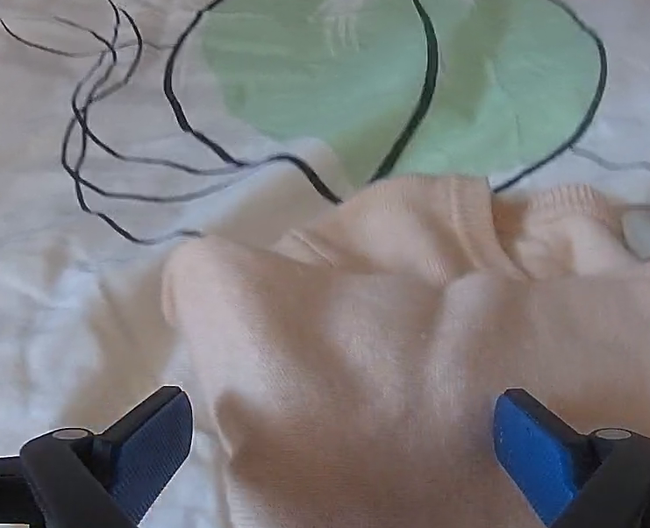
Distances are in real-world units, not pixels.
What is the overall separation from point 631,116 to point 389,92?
124 millimetres

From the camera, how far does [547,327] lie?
0.190 metres

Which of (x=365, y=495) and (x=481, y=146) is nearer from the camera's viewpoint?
(x=365, y=495)

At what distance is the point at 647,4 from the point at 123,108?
36.2 cm

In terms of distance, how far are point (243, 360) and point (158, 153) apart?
12.8cm

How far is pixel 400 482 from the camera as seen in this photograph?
15.8cm

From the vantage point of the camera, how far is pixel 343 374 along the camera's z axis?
0.174 meters

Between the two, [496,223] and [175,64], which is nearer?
[496,223]

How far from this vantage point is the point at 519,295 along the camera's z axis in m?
0.198

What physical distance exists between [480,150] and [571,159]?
4.2cm

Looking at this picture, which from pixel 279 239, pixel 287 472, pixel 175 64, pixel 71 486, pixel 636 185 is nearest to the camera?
pixel 71 486

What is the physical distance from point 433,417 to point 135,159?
0.166 meters

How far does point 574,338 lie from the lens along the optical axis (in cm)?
18.8

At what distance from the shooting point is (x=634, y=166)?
0.270m

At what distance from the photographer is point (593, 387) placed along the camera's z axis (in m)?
0.177

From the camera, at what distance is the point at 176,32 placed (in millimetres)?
342

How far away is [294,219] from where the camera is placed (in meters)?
0.234

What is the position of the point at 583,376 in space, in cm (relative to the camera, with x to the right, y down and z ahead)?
(7.5, 3.3, 17.9)

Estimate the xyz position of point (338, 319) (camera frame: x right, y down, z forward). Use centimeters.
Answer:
(0.4, 1.6, 18.7)

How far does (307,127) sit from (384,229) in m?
0.081

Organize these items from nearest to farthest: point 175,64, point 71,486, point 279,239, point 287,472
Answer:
point 71,486 → point 287,472 → point 279,239 → point 175,64

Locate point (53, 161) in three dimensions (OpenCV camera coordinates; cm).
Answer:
(-11.5, -4.3, 25.8)
